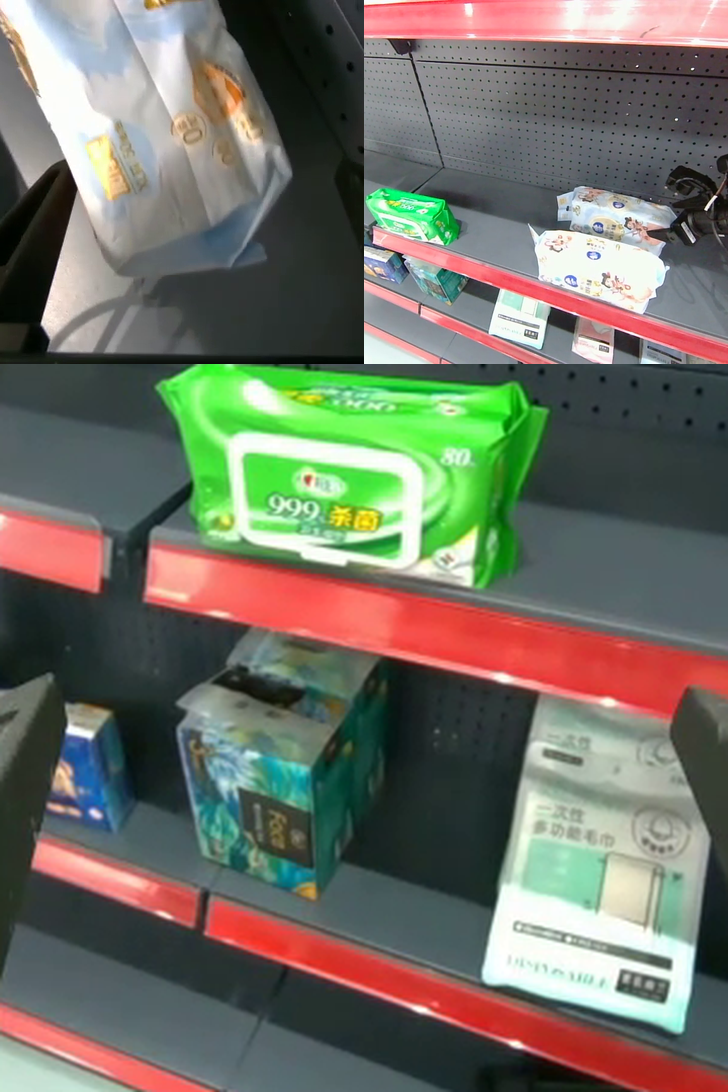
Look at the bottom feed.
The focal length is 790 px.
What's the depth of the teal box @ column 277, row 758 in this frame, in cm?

67.2

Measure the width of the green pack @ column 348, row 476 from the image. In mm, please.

108

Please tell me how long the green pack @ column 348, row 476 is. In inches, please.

7.8

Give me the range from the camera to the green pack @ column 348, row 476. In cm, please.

43.4

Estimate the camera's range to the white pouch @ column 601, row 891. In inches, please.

27.3

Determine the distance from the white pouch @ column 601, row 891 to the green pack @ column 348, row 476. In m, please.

0.448

